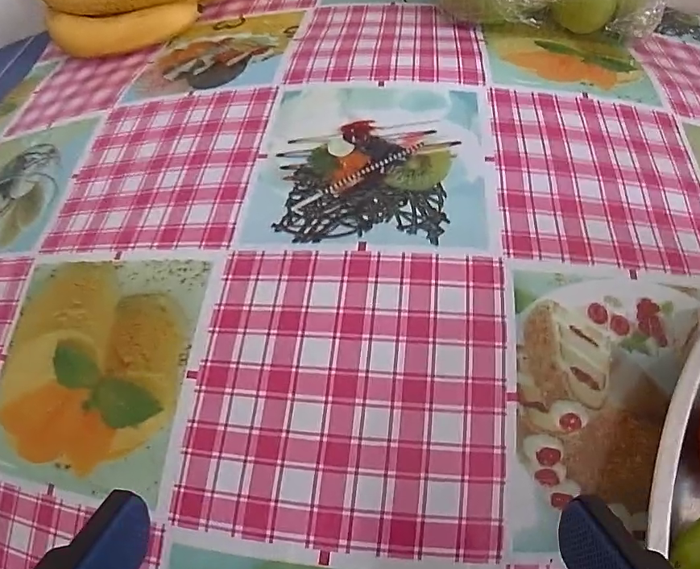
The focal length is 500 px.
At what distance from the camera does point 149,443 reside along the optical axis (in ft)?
0.59

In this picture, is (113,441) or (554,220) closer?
(113,441)

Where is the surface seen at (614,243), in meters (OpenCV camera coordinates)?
(0.123, -0.022, 0.208)

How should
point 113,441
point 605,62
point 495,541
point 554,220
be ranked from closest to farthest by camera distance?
point 495,541, point 113,441, point 554,220, point 605,62

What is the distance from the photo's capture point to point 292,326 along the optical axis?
201 millimetres

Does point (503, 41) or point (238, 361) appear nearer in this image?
point (238, 361)

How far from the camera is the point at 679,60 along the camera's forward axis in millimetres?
294

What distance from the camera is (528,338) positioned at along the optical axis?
0.19m

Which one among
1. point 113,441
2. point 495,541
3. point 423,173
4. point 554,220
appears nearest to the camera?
point 495,541

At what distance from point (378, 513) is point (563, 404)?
0.08 m

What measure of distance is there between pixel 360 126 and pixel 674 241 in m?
0.17

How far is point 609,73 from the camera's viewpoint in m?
0.28

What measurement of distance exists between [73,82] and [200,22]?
0.392 ft

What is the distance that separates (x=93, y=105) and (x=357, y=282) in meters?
0.26

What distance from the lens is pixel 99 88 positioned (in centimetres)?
33.2

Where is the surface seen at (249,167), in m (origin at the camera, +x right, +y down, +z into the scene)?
(-0.053, -0.063, 0.256)

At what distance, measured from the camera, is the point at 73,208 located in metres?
0.26

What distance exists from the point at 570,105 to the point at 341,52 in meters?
0.15

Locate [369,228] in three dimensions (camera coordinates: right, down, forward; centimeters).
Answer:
(0.9, -2.5, 22.4)

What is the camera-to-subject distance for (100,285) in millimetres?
225

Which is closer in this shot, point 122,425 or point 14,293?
point 122,425

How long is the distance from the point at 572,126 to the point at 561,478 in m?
0.19

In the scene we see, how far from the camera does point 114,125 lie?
0.30 metres
